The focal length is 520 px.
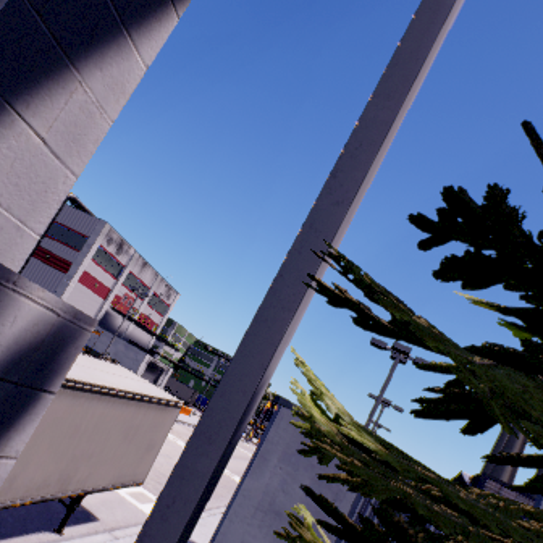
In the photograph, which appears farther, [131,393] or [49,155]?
[131,393]

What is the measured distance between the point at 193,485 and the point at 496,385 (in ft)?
5.01

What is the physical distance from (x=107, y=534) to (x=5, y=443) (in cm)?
1452

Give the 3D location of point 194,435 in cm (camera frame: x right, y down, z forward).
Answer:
(-38, 77, 240)

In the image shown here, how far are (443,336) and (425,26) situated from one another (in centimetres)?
229

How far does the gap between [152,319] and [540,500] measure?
54.7m

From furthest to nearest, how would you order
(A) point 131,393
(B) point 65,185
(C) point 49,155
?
(A) point 131,393 → (B) point 65,185 → (C) point 49,155

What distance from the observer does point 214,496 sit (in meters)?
29.0

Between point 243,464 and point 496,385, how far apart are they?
5772 centimetres

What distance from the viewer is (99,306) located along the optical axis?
191 feet

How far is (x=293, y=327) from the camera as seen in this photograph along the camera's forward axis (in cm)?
261

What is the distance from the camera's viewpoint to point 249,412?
2494 mm

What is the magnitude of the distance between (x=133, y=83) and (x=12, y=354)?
0.89m

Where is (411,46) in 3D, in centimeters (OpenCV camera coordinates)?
(73, -124, 299)

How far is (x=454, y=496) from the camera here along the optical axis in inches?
73.7

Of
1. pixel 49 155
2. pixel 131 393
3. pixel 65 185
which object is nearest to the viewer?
pixel 49 155

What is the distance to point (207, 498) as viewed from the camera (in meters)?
2.41

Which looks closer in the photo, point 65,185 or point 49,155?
point 49,155

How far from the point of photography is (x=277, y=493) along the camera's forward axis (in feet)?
15.5

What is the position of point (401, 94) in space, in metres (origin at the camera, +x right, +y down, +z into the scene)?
(0.66, -0.94, 2.89)

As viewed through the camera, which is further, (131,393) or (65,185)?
(131,393)

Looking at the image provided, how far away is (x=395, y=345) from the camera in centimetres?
2108

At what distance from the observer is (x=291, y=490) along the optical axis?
4709 mm
